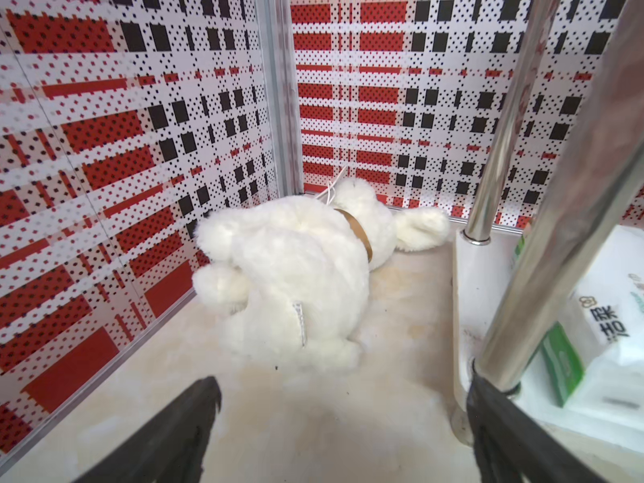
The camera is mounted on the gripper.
### Check if the spot at [291, 260] is closer to camera than the spot at [154, 389]. Answer yes or no.
yes

### I want to know how far the spot at [498, 84] is from the camera.
0.382 m

### Between the spot at [221, 439] and the spot at [417, 24], which is at greater depth?
the spot at [417, 24]

### What is the distance between the camera and the spot at [369, 192]?
0.309 m

### Depth estimate for the spot at [398, 351], please.
0.257 m

### Please compute the straight-line distance between the spot at [154, 389] and the spot at [369, 192].
0.268 m

